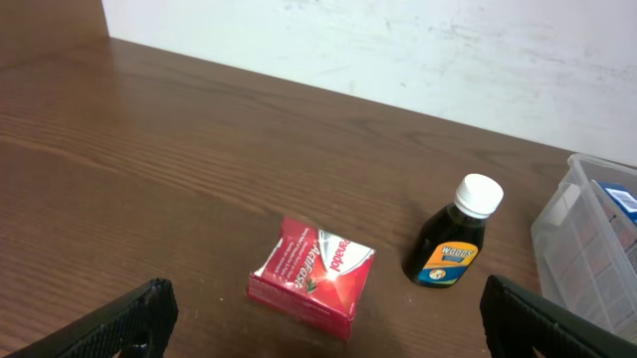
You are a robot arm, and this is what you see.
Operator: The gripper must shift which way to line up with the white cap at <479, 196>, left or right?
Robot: right
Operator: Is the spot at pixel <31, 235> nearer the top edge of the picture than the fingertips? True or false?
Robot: true
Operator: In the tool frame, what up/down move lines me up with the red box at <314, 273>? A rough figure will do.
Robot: 4 inches down
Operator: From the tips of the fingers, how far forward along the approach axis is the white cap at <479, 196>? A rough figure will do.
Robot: 5 inches
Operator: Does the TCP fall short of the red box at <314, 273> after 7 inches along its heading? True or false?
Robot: false
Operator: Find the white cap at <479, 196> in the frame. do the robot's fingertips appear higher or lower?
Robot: lower
